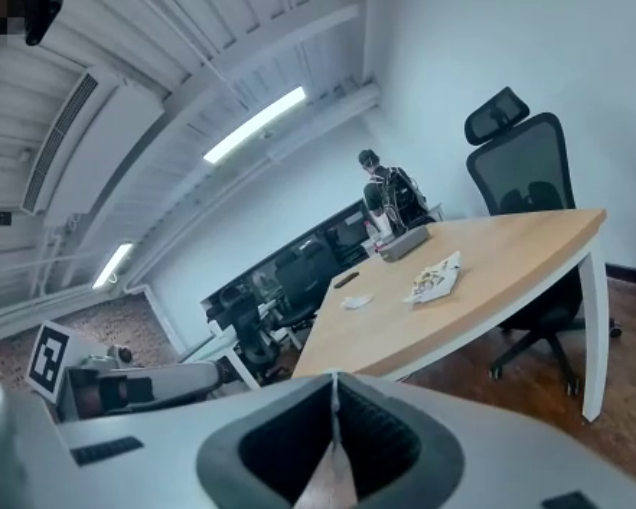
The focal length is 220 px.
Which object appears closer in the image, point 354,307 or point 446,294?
point 446,294

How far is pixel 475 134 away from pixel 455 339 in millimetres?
1091

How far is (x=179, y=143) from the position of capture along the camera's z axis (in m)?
2.281

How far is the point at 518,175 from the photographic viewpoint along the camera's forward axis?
29.32 inches

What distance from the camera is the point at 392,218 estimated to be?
1.823m

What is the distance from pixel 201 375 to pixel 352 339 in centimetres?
38.2

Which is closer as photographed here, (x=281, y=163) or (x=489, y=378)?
(x=489, y=378)

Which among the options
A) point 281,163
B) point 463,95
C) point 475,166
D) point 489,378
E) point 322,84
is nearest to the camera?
point 489,378

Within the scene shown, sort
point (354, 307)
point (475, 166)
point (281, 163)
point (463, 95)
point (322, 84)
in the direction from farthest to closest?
point (281, 163) > point (322, 84) > point (463, 95) > point (475, 166) > point (354, 307)

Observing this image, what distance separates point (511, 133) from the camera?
0.714 meters

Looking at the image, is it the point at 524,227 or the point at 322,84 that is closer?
the point at 524,227

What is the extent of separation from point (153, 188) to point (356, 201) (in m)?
2.939

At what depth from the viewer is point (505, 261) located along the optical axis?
369mm

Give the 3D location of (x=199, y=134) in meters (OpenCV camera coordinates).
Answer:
(-1.463, -1.480, 2.376)

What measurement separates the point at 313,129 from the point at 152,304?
4420 mm

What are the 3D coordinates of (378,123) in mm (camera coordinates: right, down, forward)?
(855, -1932, 2879)

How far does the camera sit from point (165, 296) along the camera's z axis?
12.868ft

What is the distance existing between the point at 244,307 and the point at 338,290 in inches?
46.87

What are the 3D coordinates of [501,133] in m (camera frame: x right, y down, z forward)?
(0.850, -0.594, 0.768)

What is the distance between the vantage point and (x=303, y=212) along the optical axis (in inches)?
133.96

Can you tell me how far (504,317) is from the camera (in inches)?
12.40

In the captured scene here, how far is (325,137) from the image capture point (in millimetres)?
3225

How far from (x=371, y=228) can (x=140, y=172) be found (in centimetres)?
235.8
